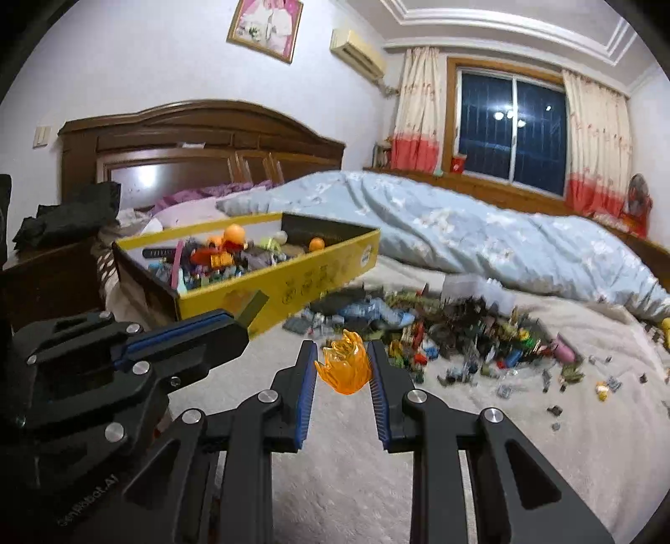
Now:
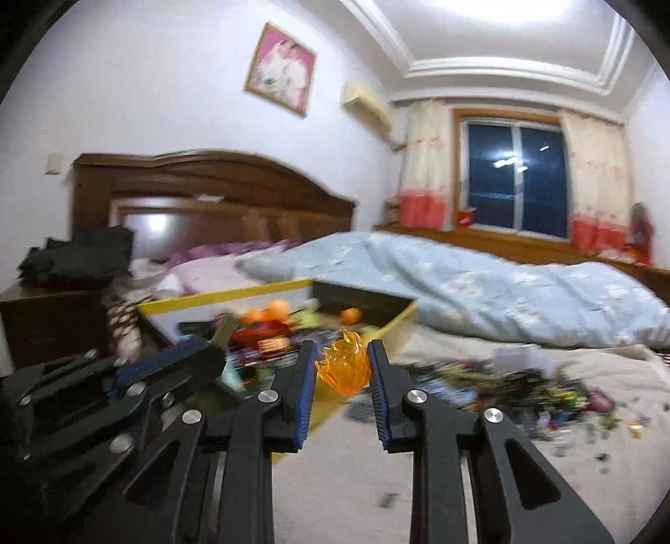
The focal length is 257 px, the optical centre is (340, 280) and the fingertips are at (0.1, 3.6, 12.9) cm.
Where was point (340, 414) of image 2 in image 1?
[280, 326]
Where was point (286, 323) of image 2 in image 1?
[242, 244]
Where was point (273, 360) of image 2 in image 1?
[217, 272]
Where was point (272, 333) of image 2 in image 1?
[222, 251]
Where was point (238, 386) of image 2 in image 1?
[184, 295]
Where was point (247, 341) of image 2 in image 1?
[200, 260]
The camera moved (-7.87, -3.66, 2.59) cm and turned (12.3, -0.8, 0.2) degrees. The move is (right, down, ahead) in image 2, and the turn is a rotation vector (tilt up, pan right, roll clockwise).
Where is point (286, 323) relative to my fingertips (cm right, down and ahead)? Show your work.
Same point in image 1: (242, 244)
Lens distortion: too large to triangulate
Estimated depth: about 35.2 cm
Right of the camera: about -7.6 cm
Down from the camera: about 6.1 cm
From the fingertips = (right, down, depth) - fingertips = (-7.6, 6.1, 35.2) - (0.1, 3.6, 12.9) = (-7.7, 2.5, 22.3) cm
Between the fingers? no
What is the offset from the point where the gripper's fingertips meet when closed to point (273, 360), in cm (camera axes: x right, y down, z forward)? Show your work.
Same point in image 1: (217, 272)
Lens distortion: too large to triangulate
Estimated depth: about 28.2 cm
Right of the camera: about -7.9 cm
Down from the camera: about 9.3 cm
From the fingertips = (right, down, depth) - fingertips = (-7.9, 9.3, 28.2) - (0.1, 3.6, 12.9) = (-8.0, 5.7, 15.3) cm
Between the fingers? no
